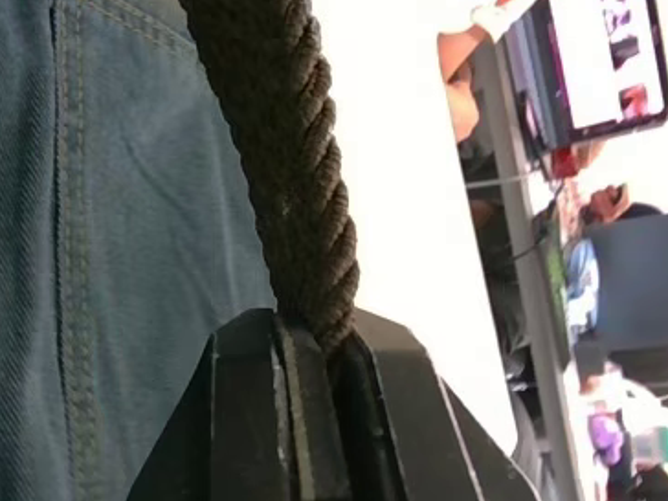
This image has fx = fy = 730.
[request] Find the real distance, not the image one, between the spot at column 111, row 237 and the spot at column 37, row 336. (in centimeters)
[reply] 4.5 cm
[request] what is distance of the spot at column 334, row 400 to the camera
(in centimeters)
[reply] 7.3 cm
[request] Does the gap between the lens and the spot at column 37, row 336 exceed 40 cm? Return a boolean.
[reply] false
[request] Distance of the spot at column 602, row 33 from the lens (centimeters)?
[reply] 142.5 cm
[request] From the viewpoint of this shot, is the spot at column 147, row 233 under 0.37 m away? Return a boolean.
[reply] true
